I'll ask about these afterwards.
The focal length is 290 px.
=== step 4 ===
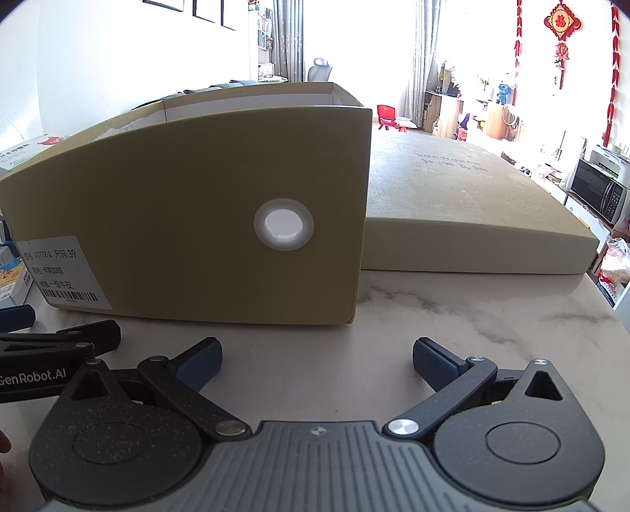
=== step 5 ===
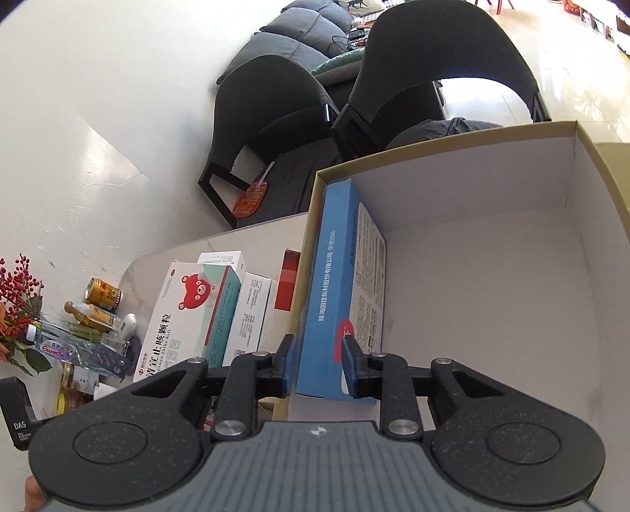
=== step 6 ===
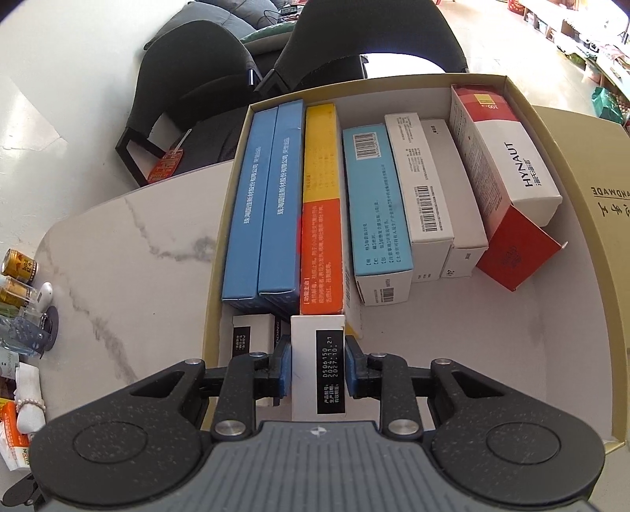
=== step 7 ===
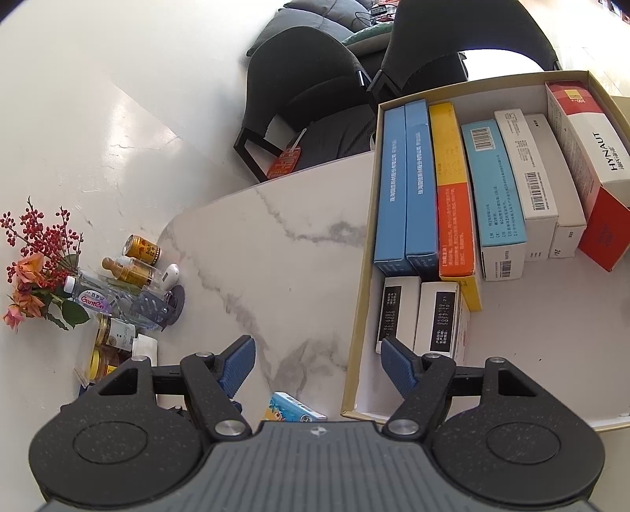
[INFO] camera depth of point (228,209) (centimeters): 57.4
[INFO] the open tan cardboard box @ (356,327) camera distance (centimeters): 19.3
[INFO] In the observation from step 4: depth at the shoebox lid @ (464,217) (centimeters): 19.7
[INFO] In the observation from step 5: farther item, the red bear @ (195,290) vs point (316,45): point (316,45)
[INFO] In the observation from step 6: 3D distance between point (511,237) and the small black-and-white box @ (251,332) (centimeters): 18.6
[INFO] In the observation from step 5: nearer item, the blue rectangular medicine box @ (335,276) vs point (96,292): blue rectangular medicine box @ (335,276)
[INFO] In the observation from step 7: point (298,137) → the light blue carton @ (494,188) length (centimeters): 104.6
